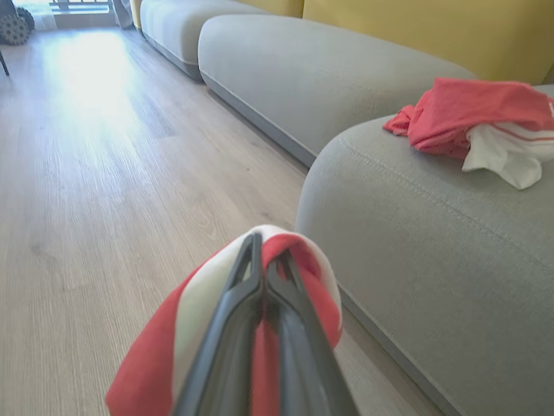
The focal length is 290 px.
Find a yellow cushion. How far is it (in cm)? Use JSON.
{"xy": [502, 36], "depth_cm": 87.0}
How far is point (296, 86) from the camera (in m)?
0.886
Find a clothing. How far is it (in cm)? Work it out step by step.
Pixel: (481, 122)
Edges: (462, 167), (489, 82)
Apparent size = √((489 − 462)² + (167 − 82)²) = 89 px
Actual size ≈ 9.6 cm
Distance from the camera = focal length × actual size ÷ apparent size = 290 × 9.6 ÷ 89 = 31.3 cm
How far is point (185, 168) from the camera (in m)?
0.989
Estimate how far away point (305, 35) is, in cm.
107.0
